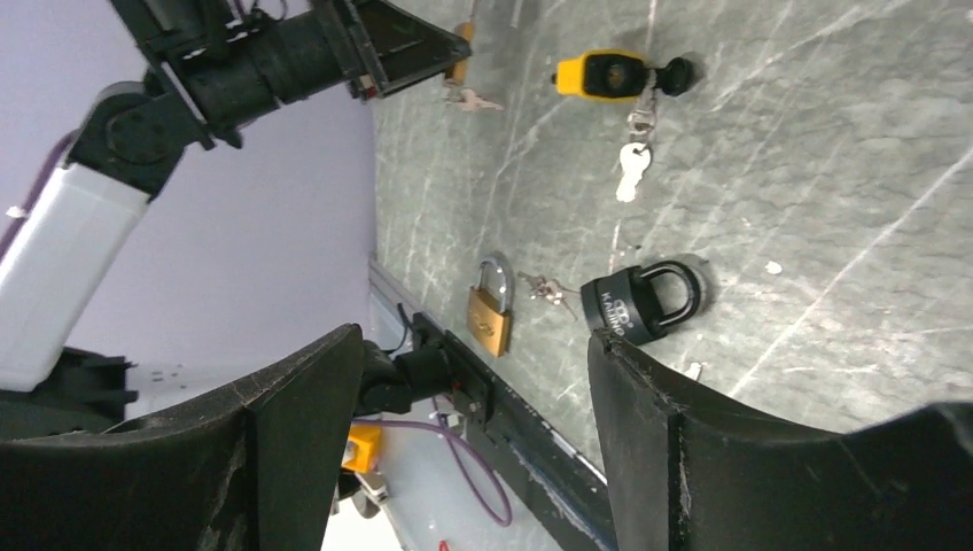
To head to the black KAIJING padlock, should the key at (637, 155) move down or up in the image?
down
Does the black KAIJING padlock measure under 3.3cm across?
nope
